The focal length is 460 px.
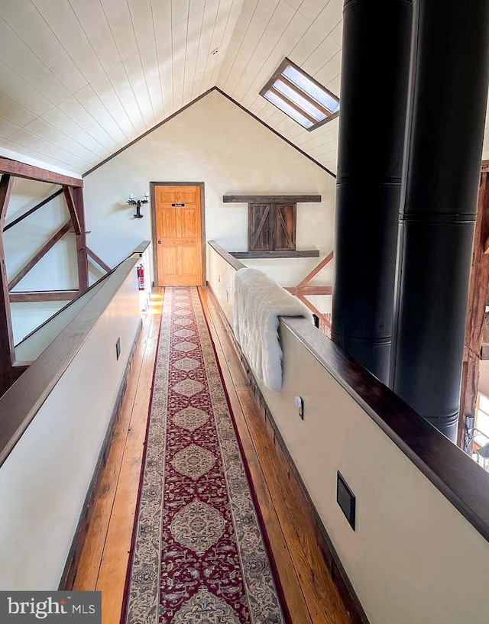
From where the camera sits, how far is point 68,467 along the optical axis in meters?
1.73

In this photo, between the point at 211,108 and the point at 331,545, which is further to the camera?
the point at 211,108

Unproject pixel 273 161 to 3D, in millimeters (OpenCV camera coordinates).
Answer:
(524, -2681, 8172)

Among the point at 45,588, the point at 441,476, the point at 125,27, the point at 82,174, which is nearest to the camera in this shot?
the point at 441,476

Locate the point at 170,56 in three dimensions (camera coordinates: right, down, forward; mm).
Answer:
(-740, -2534, 4555)

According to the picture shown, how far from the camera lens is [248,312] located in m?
2.90

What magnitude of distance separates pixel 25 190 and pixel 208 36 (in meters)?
4.10

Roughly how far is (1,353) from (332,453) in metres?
3.64

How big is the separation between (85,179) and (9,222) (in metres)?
1.40

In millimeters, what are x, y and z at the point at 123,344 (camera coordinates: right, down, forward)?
(-952, 258, 3607)

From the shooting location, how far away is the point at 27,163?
496 cm

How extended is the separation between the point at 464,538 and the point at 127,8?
3513 millimetres

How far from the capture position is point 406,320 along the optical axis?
80.4 inches

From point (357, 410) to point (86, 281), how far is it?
7.10 m

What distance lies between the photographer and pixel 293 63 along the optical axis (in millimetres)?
5137

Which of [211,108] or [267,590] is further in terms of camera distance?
[211,108]

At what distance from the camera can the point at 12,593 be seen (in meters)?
1.15

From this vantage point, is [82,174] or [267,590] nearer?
[267,590]

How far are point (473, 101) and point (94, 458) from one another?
2.30 m

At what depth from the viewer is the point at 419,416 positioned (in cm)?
126

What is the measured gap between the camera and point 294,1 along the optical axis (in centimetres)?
392

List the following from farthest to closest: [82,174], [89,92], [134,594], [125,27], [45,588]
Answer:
[82,174], [89,92], [125,27], [134,594], [45,588]

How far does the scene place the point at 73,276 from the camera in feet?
25.8
